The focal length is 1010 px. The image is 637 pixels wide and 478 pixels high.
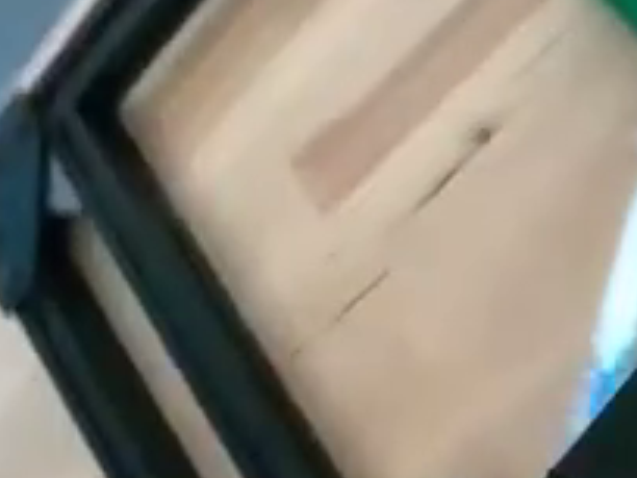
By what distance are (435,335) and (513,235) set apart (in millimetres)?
44

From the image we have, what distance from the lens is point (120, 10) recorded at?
1.286ft

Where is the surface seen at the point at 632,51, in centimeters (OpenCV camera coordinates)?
(9.0, -5.5, 28.3)

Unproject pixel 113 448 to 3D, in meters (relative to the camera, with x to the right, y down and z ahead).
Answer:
(-0.070, 0.076, 0.399)

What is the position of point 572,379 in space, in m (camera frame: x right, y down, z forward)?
(0.076, 0.043, 0.299)

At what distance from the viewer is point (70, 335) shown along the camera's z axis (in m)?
0.41

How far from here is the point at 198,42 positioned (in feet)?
1.28

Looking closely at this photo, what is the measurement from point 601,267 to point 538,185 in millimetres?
32

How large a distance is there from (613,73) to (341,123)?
10.0cm

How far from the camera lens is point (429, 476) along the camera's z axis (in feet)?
1.09

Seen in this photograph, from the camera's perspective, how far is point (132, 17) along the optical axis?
38.8cm

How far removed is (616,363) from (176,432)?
0.18 metres

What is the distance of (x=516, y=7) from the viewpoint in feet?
1.01

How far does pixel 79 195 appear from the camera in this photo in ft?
1.32

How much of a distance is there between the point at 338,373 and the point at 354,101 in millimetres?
92

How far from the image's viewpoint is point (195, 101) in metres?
0.39

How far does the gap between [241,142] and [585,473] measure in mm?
314

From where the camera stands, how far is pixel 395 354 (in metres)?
0.34
